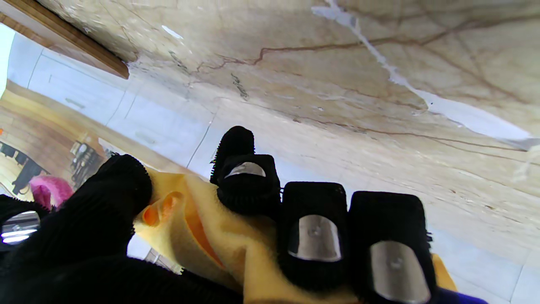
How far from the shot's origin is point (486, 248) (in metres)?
0.335

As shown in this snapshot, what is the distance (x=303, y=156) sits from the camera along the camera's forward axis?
1.084 ft

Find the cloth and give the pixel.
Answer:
(203, 232)

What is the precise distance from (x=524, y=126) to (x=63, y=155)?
3.155ft

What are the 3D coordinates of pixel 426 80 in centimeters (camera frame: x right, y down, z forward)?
(5.0, -2.5, 7.1)

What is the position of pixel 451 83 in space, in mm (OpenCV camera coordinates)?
(55, -22, 67)

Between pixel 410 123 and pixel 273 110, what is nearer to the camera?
pixel 410 123

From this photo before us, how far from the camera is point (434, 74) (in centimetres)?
6.7

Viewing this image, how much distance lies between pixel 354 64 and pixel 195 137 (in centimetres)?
56.2

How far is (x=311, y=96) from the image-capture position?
0.401 ft

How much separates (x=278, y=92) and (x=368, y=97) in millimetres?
57

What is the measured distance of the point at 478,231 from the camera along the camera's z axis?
0.248 metres

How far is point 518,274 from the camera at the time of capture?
33.4cm

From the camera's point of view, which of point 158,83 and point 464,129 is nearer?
point 464,129

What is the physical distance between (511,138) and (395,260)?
0.213 ft

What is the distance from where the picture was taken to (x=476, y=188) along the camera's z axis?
13.3 centimetres

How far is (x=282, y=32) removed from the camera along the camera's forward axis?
82mm

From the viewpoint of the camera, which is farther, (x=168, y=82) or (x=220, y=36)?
(x=168, y=82)
